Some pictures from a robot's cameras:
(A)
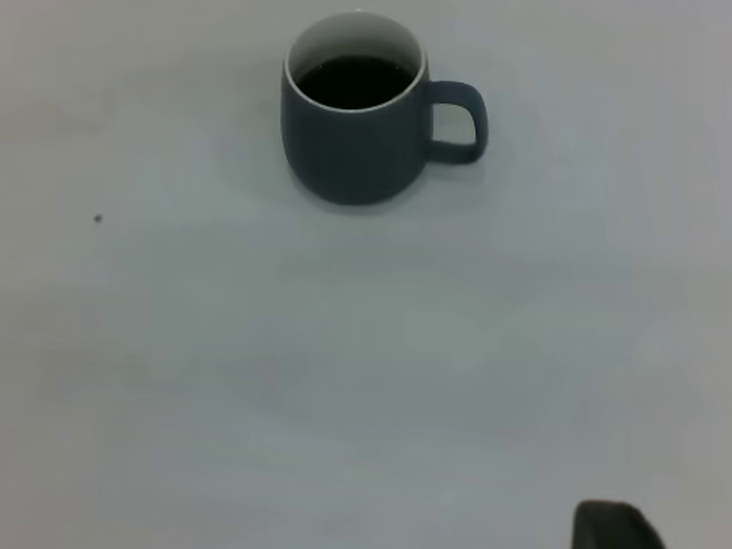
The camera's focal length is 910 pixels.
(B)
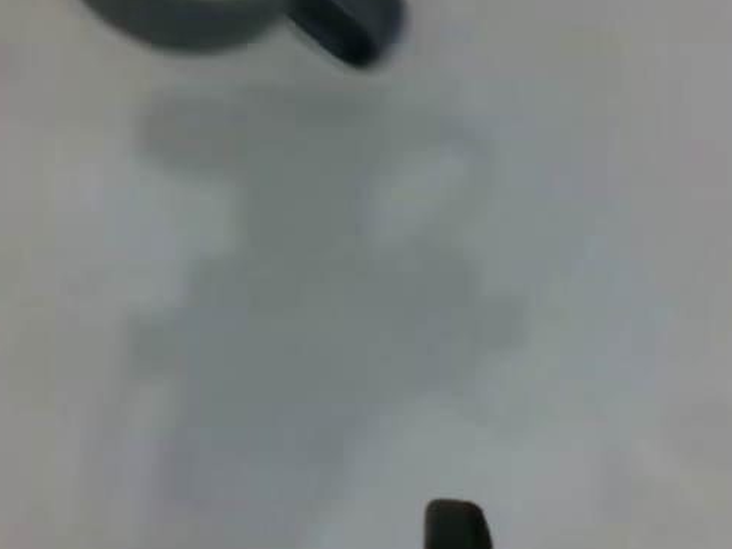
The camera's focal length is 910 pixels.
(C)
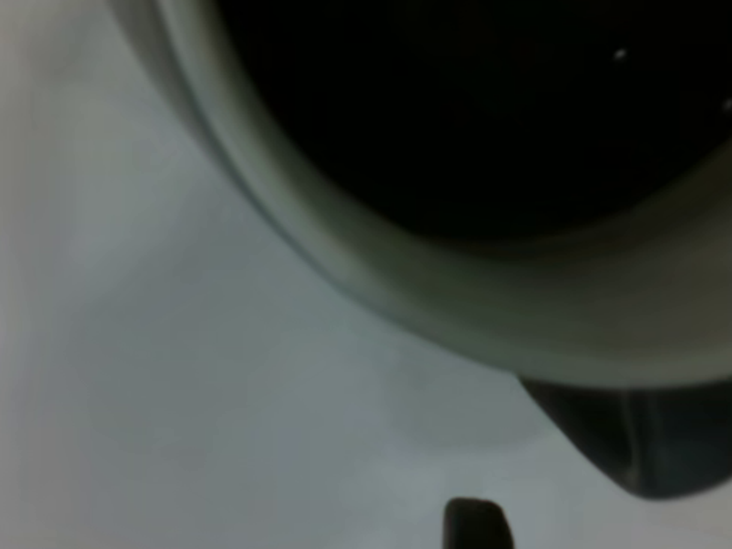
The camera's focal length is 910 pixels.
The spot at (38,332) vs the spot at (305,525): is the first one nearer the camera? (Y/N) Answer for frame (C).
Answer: Y
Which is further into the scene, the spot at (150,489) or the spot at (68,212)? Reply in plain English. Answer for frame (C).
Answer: It would be the spot at (150,489).
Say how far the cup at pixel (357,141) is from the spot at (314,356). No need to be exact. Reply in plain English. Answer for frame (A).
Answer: Close to 12 centimetres.
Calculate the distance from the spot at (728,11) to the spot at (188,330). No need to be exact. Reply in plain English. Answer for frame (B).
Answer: My estimate is 25 centimetres.
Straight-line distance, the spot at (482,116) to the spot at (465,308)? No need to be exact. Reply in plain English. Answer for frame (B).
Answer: Estimated: 8 centimetres.
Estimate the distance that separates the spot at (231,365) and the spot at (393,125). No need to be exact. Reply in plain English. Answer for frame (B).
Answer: I get 11 centimetres.
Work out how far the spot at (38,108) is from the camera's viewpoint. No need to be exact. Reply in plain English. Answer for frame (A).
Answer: The spot at (38,108) sits about 60 centimetres away.
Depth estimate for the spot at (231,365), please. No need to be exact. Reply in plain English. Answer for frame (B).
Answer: Looks like 35 centimetres.
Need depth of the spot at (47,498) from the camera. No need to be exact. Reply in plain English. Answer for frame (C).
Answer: Approximately 18 centimetres.
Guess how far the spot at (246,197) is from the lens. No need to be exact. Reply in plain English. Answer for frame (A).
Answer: About 57 centimetres.
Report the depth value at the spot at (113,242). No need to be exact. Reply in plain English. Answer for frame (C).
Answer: Estimated at 16 centimetres.
